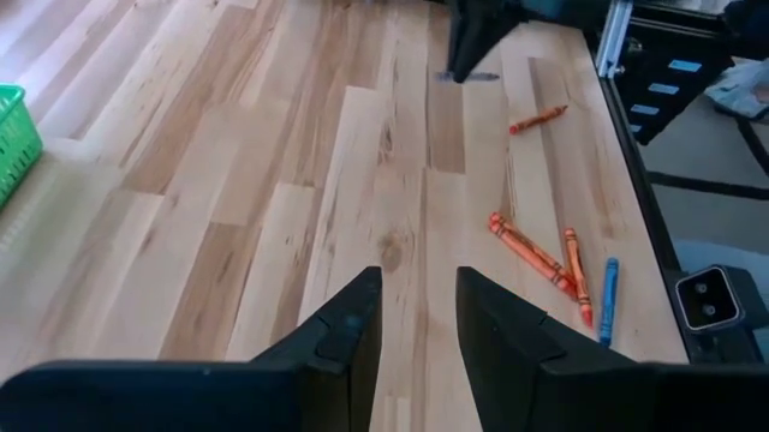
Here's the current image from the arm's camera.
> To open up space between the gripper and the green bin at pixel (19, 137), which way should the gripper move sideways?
Right
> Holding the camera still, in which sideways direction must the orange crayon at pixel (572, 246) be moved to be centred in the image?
Left
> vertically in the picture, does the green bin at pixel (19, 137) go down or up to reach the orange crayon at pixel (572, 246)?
Down
